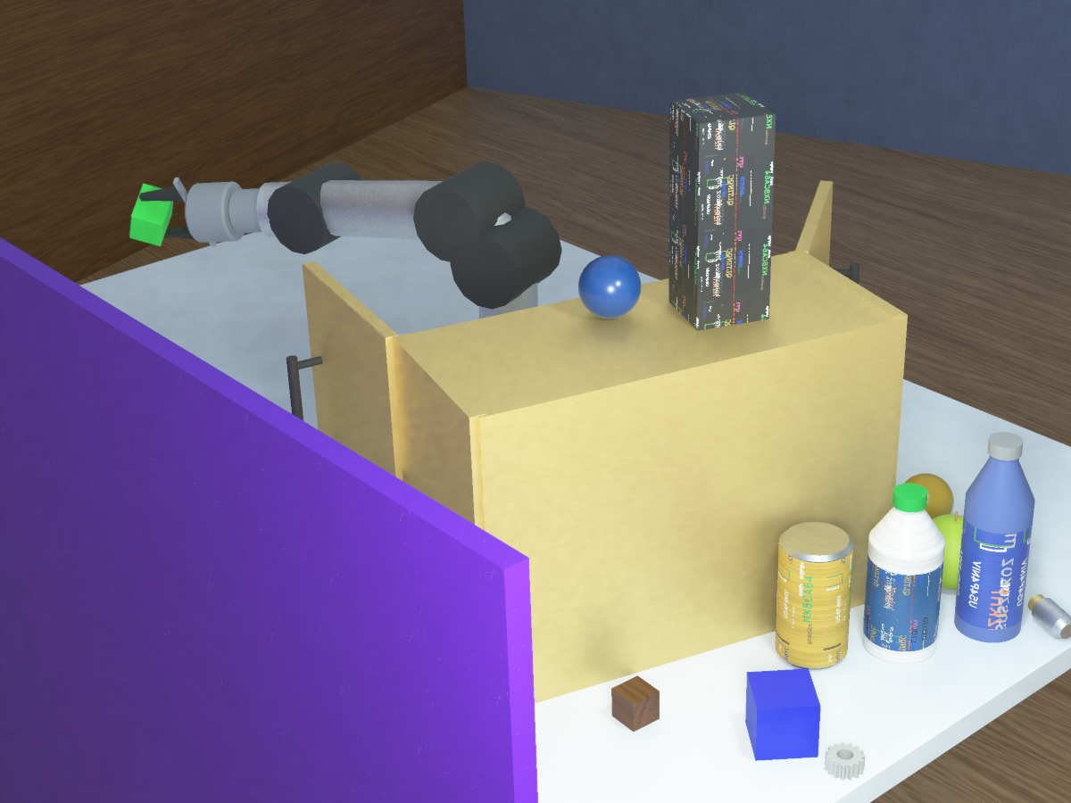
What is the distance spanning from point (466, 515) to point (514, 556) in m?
0.40

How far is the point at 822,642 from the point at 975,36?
3690 millimetres

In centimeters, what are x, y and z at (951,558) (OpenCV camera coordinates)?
(39.6, 15.0, 169.0)

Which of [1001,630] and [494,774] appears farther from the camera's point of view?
[1001,630]

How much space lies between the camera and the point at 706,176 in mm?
1512

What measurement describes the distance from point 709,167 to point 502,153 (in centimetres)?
382.1

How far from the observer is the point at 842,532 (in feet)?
5.25

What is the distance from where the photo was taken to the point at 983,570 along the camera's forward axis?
5.310 ft

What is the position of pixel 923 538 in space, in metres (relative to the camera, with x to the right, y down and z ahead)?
(0.343, 0.121, 1.573)

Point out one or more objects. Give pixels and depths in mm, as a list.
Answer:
- gear [844,761]: 1480 mm
- block [150,219]: 2261 mm

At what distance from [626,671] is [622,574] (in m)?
0.11

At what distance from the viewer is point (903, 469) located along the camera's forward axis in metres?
1.94

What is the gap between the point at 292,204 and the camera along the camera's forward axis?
7.159 ft

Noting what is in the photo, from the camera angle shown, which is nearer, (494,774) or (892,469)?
(494,774)

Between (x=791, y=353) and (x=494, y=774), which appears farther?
(x=791, y=353)

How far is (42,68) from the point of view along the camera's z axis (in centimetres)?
424.4

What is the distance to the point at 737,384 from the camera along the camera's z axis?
5.044 feet

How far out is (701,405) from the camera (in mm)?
1530
